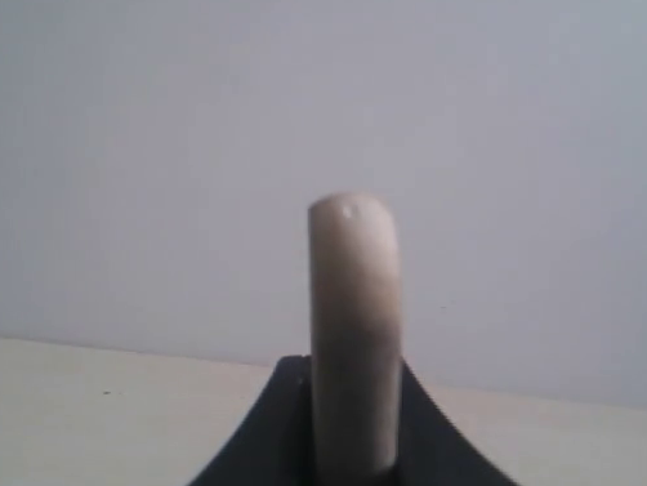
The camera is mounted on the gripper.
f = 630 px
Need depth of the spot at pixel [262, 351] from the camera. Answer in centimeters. About 57.0 centimeters.
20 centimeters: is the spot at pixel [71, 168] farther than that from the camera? Yep.
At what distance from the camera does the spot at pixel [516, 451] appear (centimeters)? It's about 52.7 centimeters away.
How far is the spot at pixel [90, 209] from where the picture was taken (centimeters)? Its depth is about 50.9 centimeters.
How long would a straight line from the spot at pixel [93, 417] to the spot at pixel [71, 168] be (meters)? approx 0.188 meters
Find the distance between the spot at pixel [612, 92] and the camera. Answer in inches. Maybe 19.3 inches.
